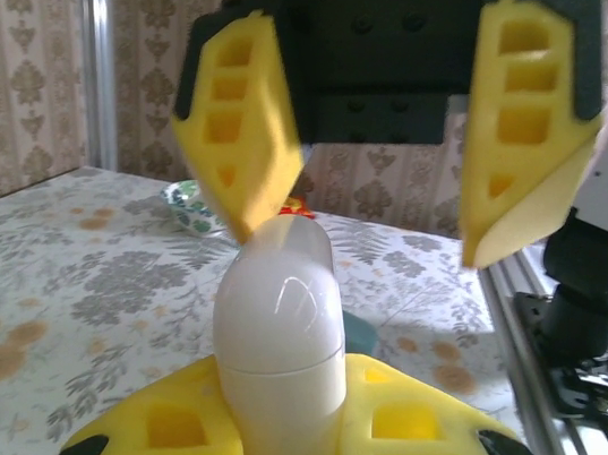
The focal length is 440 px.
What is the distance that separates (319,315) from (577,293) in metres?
0.466

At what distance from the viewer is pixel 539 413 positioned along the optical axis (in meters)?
0.393

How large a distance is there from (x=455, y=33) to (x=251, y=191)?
82mm

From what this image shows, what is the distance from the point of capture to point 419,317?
504mm

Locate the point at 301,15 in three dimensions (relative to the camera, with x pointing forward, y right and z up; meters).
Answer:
(0.144, -0.001, 0.070)

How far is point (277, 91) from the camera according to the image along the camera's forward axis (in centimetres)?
12.9

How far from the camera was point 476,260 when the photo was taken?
9.5 cm

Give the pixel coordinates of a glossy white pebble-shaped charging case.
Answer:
(279, 312)

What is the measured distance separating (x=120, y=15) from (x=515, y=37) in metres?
0.830

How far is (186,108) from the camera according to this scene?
120 millimetres

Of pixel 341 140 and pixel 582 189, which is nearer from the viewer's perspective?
pixel 341 140

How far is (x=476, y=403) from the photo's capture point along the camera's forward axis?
0.390m

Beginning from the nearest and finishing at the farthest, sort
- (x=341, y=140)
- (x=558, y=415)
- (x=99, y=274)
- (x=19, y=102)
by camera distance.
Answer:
(x=341, y=140)
(x=558, y=415)
(x=99, y=274)
(x=19, y=102)

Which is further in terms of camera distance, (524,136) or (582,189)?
(582,189)

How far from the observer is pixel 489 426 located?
65 mm

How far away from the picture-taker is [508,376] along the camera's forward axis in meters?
0.434

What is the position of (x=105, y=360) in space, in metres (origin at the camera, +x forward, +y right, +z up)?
(0.375, -0.172, -0.115)

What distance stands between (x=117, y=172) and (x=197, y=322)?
0.560 metres
